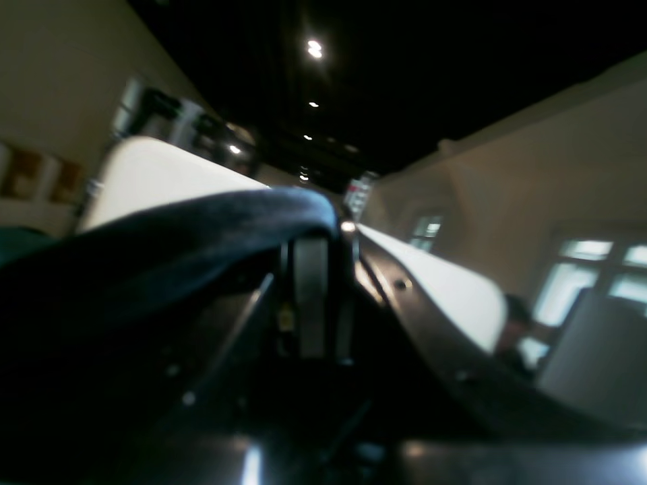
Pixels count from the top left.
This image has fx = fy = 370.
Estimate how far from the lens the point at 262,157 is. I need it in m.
4.884m
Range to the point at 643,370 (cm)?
92.7cm
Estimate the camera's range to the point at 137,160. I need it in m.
0.603m
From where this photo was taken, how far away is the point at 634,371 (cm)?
92.1cm
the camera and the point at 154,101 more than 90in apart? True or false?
True
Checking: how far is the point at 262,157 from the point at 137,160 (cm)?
442.0cm
